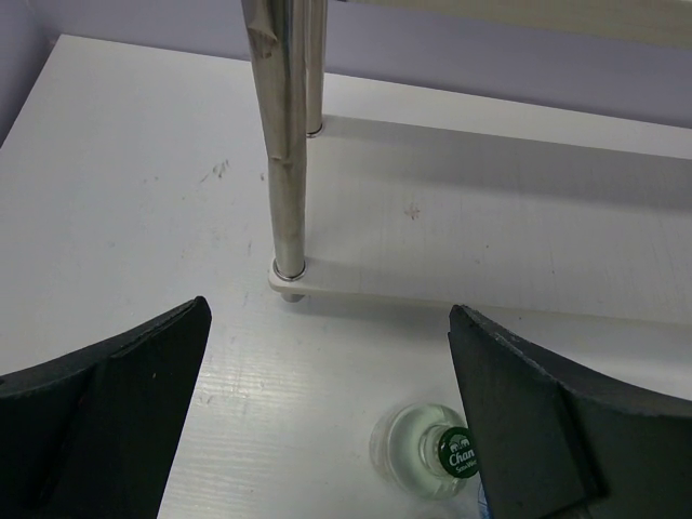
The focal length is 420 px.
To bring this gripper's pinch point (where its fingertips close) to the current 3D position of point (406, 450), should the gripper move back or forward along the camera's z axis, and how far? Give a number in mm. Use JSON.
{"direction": "forward", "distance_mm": 126}

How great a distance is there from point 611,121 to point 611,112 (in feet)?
0.049

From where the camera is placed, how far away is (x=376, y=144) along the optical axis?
43.9 cm

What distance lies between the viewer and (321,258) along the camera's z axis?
1.256ft

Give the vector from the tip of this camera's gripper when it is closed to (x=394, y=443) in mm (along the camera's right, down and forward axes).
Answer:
(40, 106, 138)

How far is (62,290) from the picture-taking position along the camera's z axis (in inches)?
16.34

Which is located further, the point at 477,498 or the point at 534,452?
the point at 477,498

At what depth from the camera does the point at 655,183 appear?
1.487 feet

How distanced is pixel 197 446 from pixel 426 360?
0.227 metres

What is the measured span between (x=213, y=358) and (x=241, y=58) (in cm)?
39.1

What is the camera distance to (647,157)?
1.532 feet

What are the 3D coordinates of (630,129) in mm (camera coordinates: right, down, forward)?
(391, -182, 571)

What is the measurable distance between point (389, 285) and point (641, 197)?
0.296 metres

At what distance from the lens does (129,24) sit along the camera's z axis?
52.4 cm

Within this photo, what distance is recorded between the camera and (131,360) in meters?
0.098

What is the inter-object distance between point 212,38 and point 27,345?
1.340ft

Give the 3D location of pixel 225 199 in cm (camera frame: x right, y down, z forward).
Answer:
(-13.2, -7.0, 47.0)

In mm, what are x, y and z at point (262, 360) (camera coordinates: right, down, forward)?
(-79, 94, 407)

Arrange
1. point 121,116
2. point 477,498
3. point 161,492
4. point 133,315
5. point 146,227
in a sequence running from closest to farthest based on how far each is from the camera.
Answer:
point 161,492, point 477,498, point 133,315, point 146,227, point 121,116

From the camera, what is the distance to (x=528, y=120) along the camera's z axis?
557 mm

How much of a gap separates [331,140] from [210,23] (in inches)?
9.35

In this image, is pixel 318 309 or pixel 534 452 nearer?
pixel 534 452

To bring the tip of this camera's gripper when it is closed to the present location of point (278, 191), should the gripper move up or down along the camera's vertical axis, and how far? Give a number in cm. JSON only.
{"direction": "up", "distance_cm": 5.9}

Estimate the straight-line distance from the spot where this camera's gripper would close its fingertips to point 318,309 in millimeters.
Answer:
284

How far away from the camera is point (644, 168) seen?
0.460 metres

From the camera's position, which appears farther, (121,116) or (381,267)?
(121,116)

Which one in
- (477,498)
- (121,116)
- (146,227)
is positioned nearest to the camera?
(477,498)
